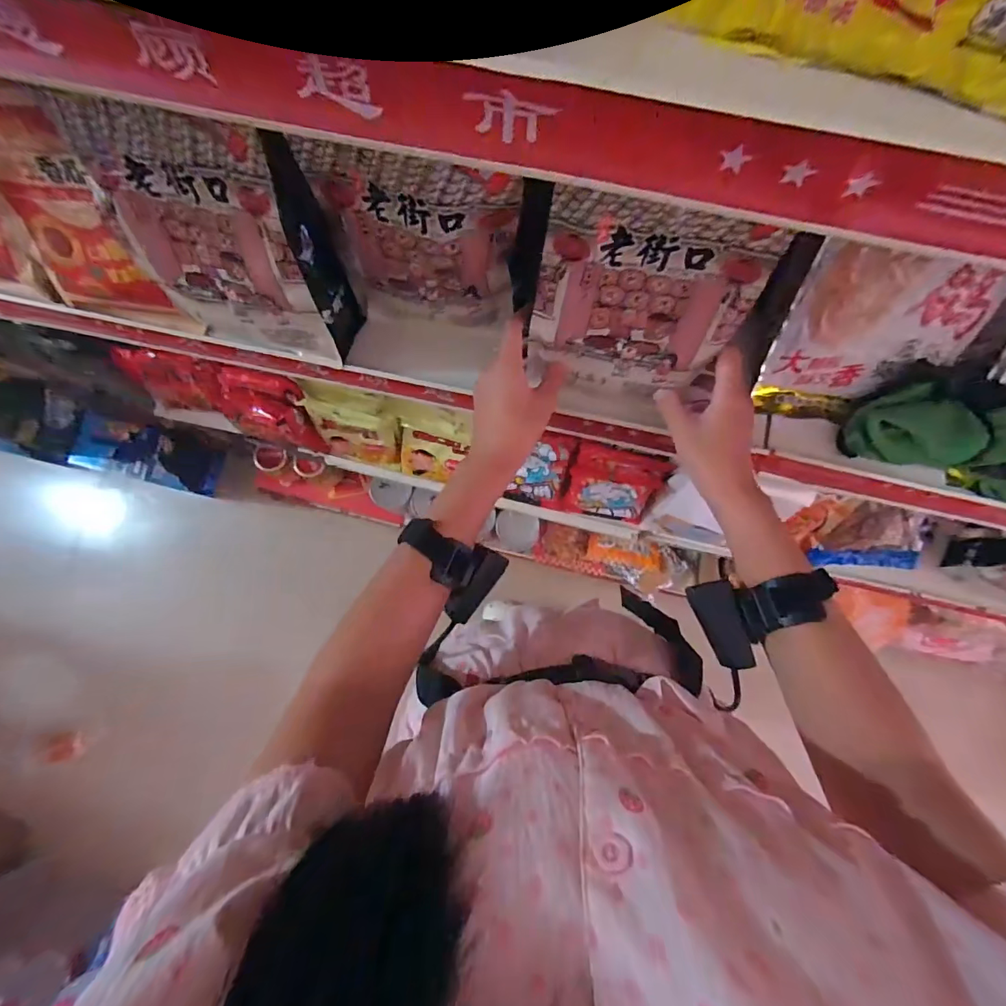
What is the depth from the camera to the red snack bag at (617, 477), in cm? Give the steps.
Edge pixels: (568, 471), (660, 493)
Physical span across the view ≈ 14.8 cm
Span in pixels = √((660 − 568)² + (493 − 471)²) = 95 px
Focal length ≈ 460 px
Depth = focal length × physical span / span in pixels = 460 × 14.8 / 95 = 71.7 cm
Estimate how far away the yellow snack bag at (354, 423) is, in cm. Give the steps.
Edge pixels: (296, 379), (398, 463)
Physical span across the view ≈ 21.6 cm
Span in pixels = √((398 − 296)² + (463 − 379)²) = 132 px
Depth = focal length × physical span / span in pixels = 460 × 21.6 / 132 = 75.3 cm
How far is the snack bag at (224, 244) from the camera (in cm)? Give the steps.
Edge pixels: (47, 97), (346, 359)
Physical span across the view ≈ 34.4 cm
Span in pixels = √((346 − 47)² + (359 − 97)²) = 398 px
Depth = focal length × physical span / span in pixels = 460 × 34.4 / 398 = 39.8 cm
